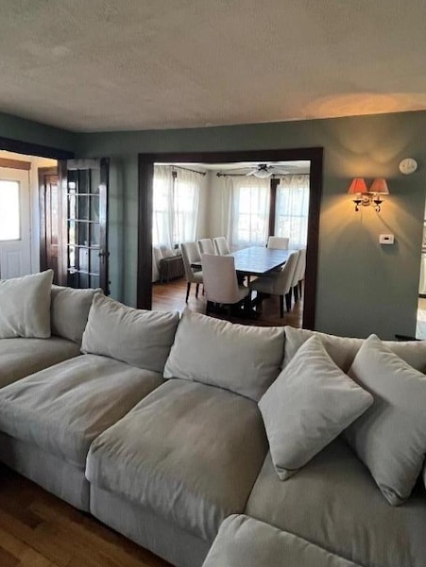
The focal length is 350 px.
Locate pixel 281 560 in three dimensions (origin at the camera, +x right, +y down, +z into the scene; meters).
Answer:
(0.20, 0.80, 1.14)

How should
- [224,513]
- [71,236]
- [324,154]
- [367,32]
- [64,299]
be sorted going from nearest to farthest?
[224,513]
[367,32]
[64,299]
[324,154]
[71,236]

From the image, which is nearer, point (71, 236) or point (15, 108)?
point (15, 108)

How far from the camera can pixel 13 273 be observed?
5.76 metres

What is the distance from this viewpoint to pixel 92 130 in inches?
176

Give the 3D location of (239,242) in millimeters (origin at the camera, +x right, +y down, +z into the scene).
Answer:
(663, -1055, 8449)

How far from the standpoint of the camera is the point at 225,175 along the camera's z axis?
8.19 metres

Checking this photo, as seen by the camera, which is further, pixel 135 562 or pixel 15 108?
pixel 15 108

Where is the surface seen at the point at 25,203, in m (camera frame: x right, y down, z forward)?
(-3.13, -1.38, 5.75)

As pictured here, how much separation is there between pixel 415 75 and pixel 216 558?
2805 millimetres

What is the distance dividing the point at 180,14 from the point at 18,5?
2.52ft

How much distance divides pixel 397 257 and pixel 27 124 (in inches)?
172

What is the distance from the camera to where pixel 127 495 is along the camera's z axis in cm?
157

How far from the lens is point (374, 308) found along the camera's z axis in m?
3.52

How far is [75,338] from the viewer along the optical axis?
2701 millimetres

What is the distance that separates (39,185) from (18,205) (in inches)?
18.3

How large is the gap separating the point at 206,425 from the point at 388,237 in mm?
2640

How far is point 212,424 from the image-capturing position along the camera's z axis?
1.73 m

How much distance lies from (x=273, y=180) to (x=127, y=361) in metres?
6.40

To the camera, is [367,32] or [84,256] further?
[84,256]

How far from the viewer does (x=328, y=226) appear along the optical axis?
358 cm

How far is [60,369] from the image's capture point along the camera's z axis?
2.27 m

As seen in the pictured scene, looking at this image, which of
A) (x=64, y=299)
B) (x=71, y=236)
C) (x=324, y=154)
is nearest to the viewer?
(x=64, y=299)
